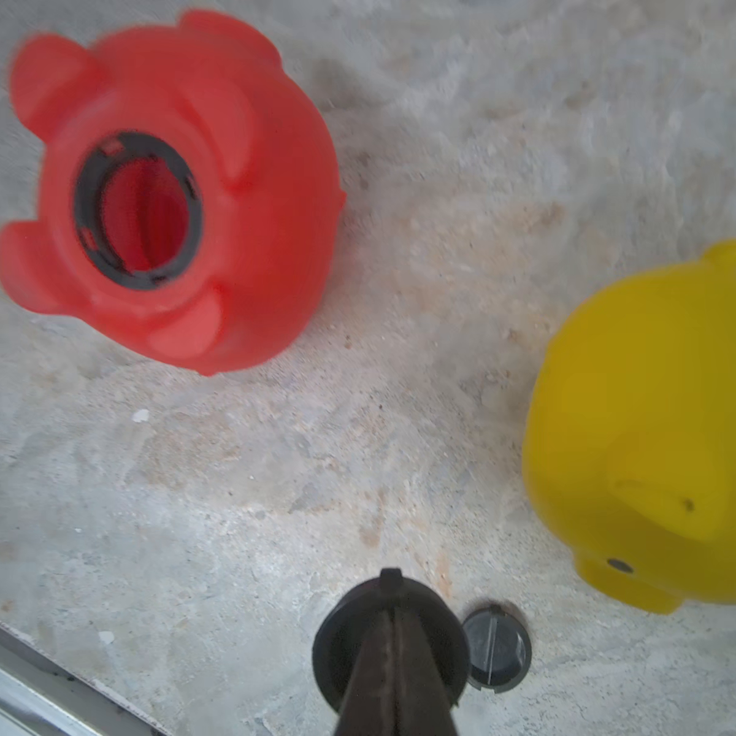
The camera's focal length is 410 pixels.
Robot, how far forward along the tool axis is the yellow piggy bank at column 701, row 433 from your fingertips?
That'd be 0.034 m.
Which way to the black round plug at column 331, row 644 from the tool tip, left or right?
I'd say left.
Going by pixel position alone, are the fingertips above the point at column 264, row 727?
Yes.
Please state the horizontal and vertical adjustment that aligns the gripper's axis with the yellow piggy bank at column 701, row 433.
It's 0.084 m to the right and 0.028 m up.
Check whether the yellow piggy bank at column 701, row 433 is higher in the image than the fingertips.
Yes.
